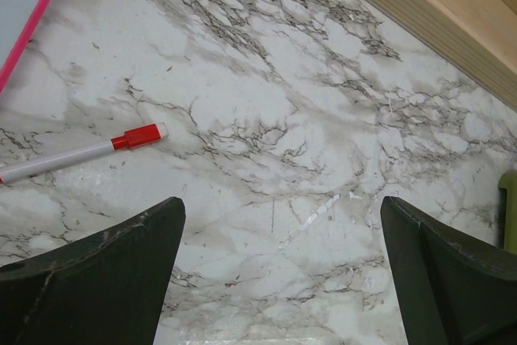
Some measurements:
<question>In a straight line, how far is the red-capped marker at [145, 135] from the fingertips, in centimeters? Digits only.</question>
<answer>15.8</answer>
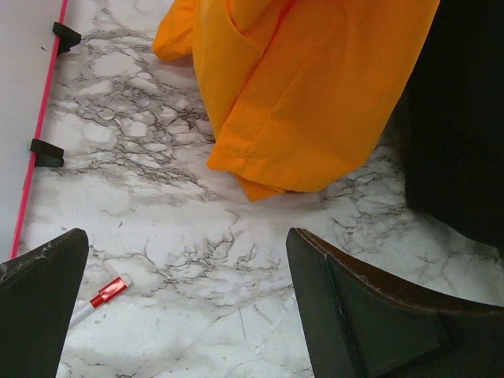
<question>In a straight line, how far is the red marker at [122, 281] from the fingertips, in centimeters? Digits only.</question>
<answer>19.4</answer>
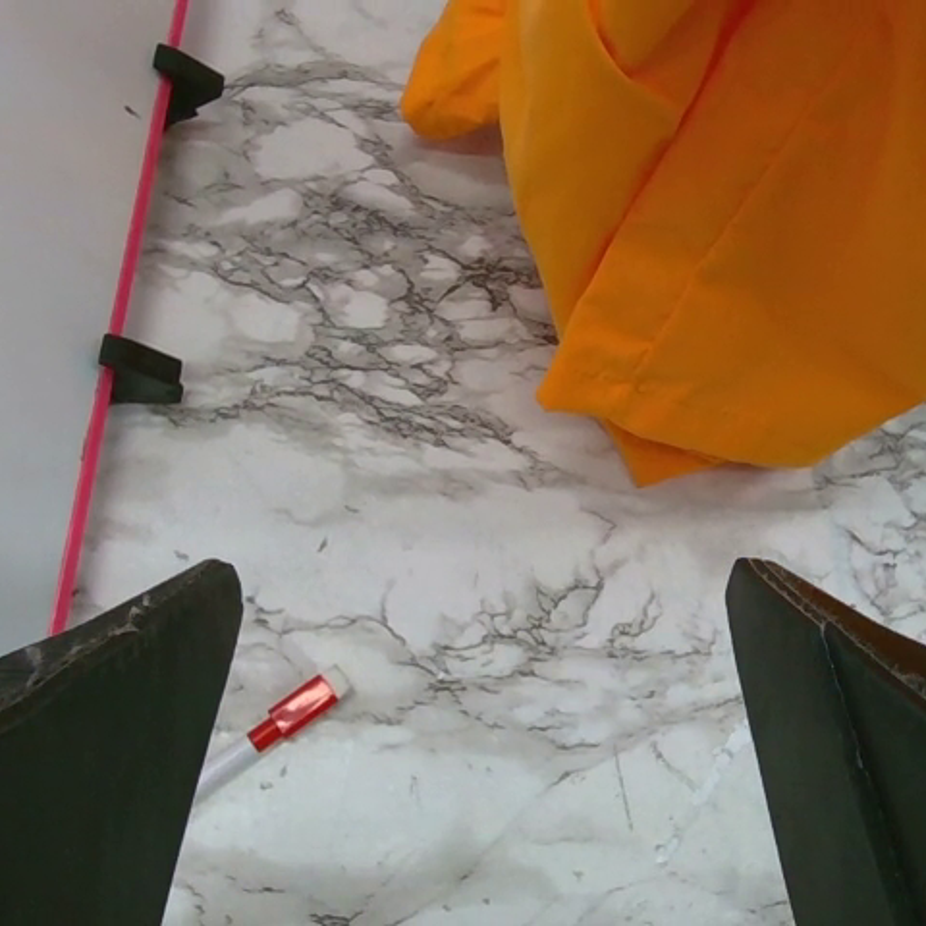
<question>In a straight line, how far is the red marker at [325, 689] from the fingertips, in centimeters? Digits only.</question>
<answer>19.0</answer>
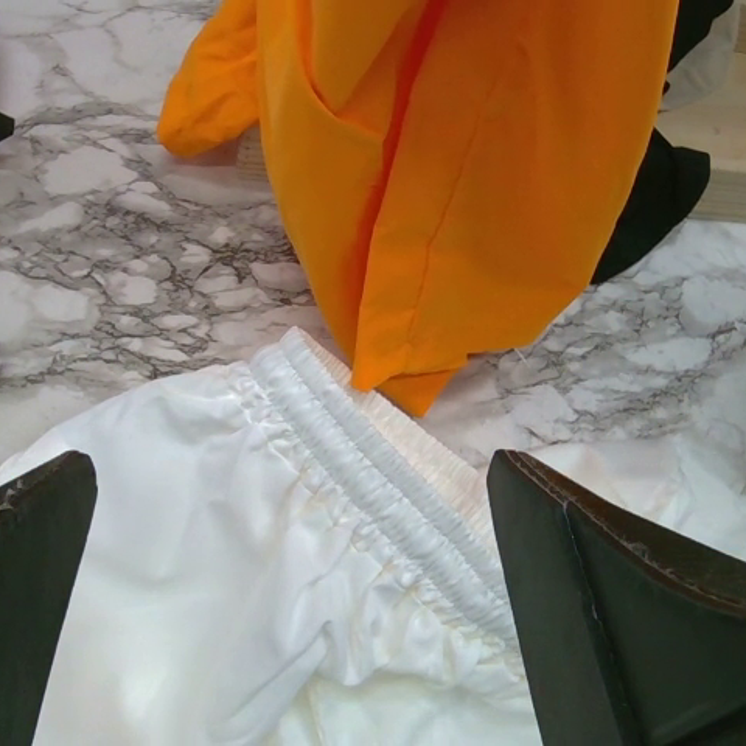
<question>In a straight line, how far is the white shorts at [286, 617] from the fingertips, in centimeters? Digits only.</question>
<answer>14.4</answer>
